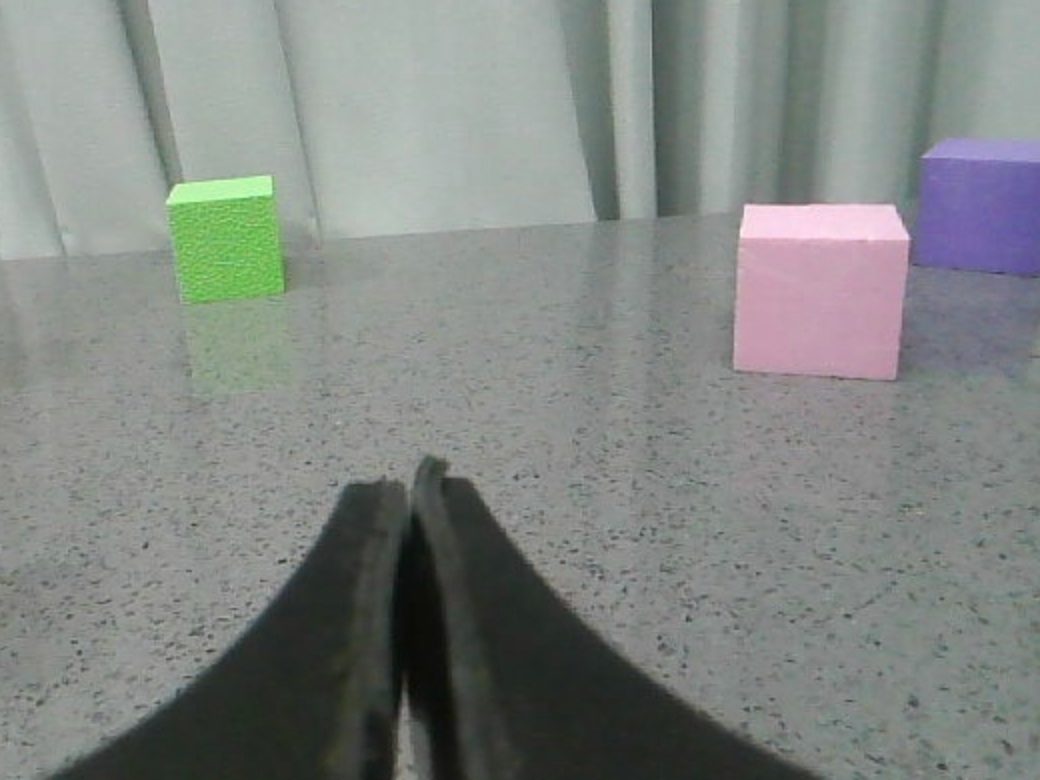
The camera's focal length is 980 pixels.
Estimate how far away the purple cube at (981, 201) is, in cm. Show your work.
Physical size: about 7.0 cm
Edges: (978, 268), (984, 141)
Apparent size = sqrt((984 - 978)^2 + (268 - 141)^2) = 127 px
Distance from the camera = focal length * physical size / apparent size = 980 * 7.0 / 127 = 54.0 cm
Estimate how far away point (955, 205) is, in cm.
52.1
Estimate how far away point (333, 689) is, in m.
0.07
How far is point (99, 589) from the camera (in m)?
0.30
